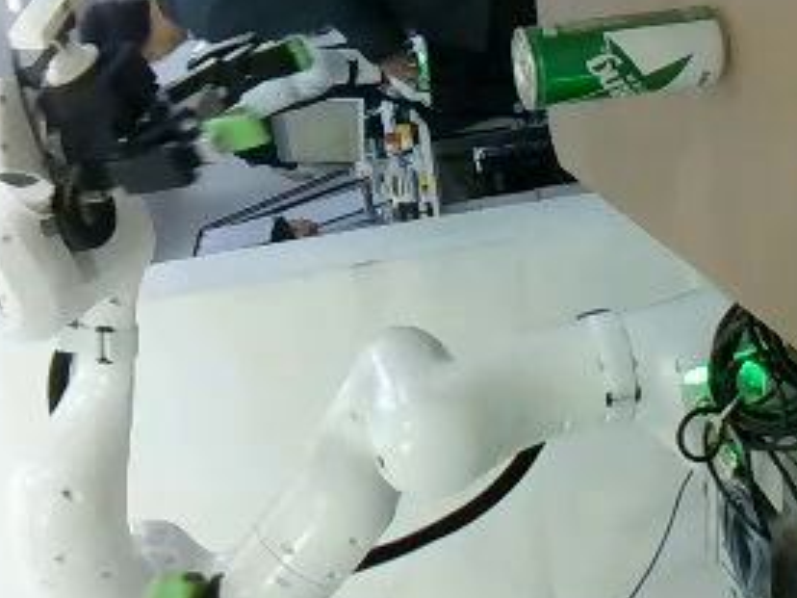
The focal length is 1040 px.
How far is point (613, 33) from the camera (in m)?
0.64
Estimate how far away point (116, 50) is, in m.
0.64
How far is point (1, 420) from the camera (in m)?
1.86
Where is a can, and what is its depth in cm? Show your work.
Pixel: (636, 56)
Edges: (514, 71), (723, 44)
Apparent size = √((723 − 514)² + (71 − 44)²) = 211 px
True size ≈ 13.7 cm
Depth = focal length × true size / apparent size = 1040 × 13.7 / 211 = 67.5 cm
